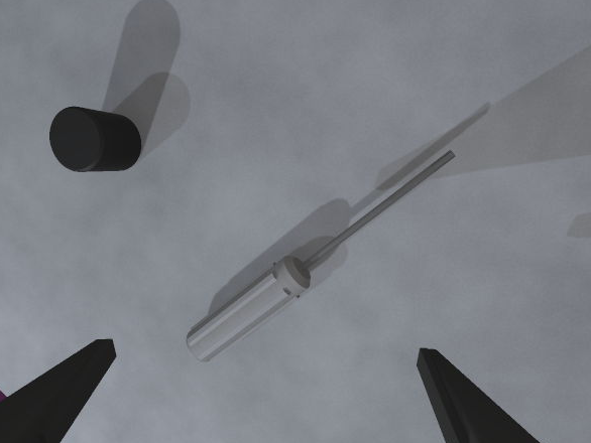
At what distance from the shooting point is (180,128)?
0.181m

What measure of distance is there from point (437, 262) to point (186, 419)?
0.561 feet

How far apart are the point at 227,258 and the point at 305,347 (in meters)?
0.063

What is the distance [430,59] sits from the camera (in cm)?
15.0

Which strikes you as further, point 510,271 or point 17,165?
point 17,165

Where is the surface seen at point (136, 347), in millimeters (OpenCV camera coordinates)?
(-94, 75, 210)

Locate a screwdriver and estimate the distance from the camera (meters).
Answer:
[275, 287], 0.162 meters

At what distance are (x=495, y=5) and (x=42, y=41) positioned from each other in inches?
8.80

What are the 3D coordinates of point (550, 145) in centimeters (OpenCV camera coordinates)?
(10.6, -3.2, 14.5)

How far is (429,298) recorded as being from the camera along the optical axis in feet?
0.545

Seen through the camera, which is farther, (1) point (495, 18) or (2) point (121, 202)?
(2) point (121, 202)

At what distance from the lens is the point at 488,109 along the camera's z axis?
0.148 meters

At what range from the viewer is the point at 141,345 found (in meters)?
0.209

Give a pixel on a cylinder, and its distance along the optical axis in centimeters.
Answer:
(94, 140), 16.1 centimeters

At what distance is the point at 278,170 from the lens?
17.3cm

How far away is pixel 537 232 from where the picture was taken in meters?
0.151

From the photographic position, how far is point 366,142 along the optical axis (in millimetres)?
161

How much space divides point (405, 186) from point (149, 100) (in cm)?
13.6
